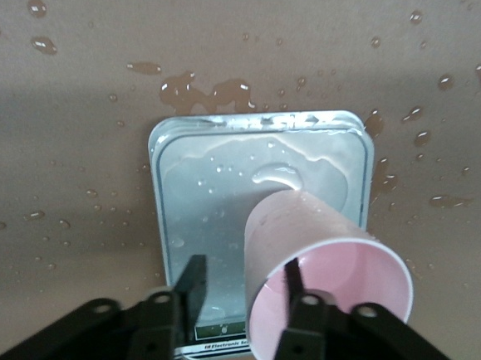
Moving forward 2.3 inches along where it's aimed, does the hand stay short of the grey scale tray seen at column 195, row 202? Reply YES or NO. NO
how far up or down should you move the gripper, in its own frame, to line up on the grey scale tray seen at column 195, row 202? Shift 35 millimeters up.
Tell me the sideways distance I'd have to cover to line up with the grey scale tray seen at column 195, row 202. About 33 millimeters to the left.
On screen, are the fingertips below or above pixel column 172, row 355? In the shot, the fingertips are above pixel column 172, row 355.
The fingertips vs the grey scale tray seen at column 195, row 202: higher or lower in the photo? In the photo, the fingertips appear lower than the grey scale tray seen at column 195, row 202.
